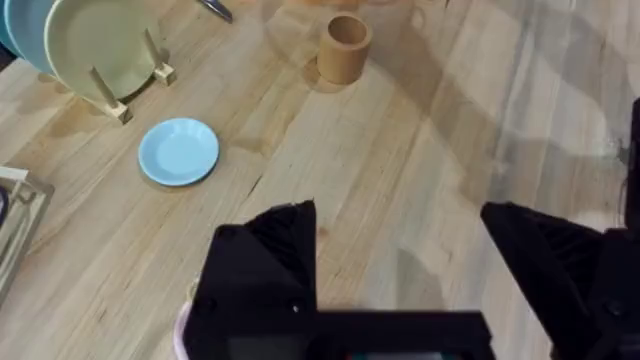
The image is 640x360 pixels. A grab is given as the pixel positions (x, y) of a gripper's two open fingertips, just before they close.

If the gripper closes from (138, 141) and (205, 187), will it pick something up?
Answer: Yes

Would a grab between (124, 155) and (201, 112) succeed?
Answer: No

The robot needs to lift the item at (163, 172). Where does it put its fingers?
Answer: [[137, 172], [222, 138]]

